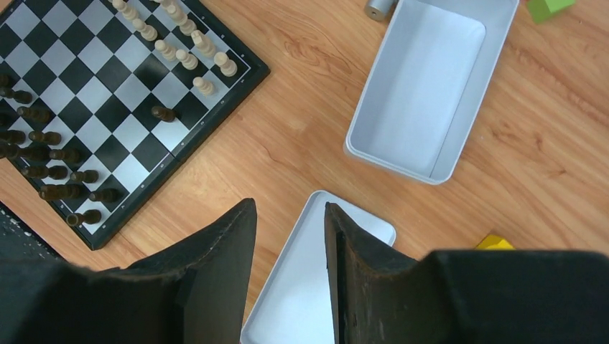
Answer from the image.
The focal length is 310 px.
The board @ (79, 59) or the dark pawn @ (90, 218) — which is the hand nearer to? Answer in a sentence.
Closer one's the dark pawn.
my fingertips and the yellow block: how far apart? Report lengths in centimetres. Answer in a sentence.
That's about 25.9 cm.
What is the separation between the fingertips and the white tray @ (428, 82)? Report lengths in centimetres. Tell me briefly.
Roughly 25.9 cm.
